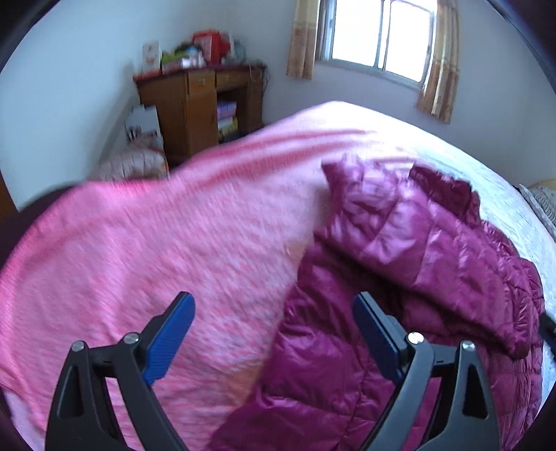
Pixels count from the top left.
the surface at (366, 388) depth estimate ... 9 cm.
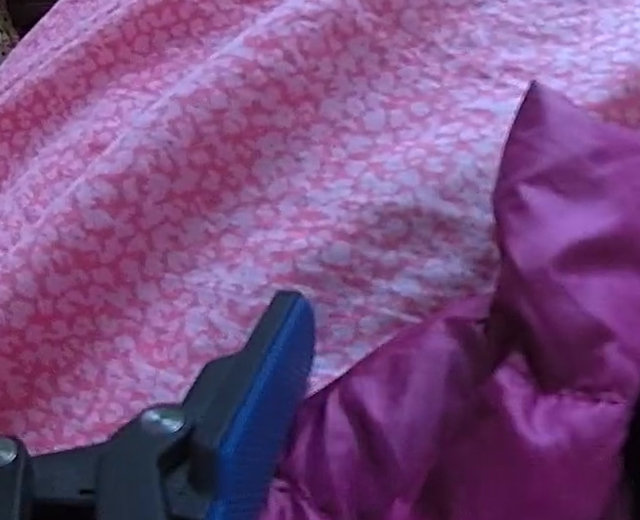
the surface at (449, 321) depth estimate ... 11 cm.
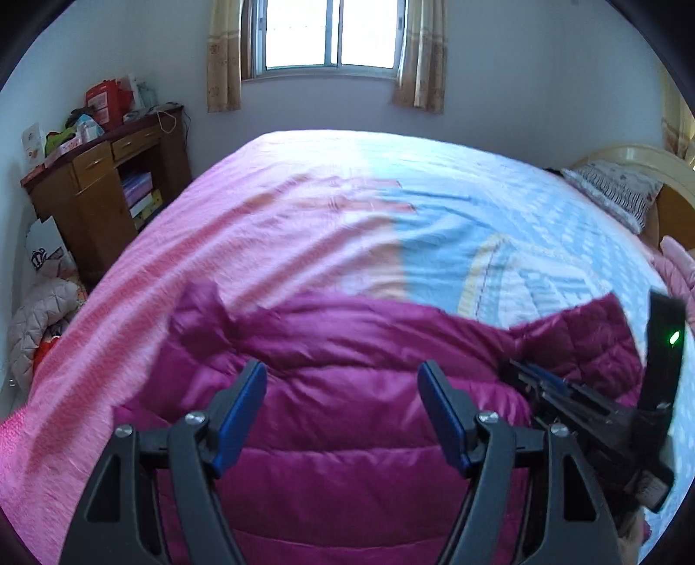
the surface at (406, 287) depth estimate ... 26 cm.
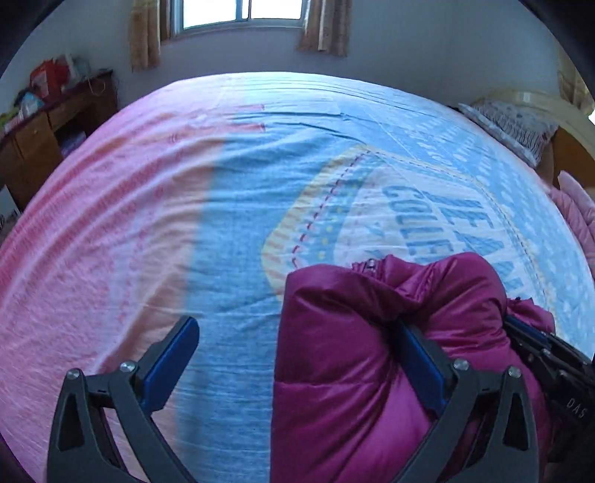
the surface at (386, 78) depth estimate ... 132 cm.
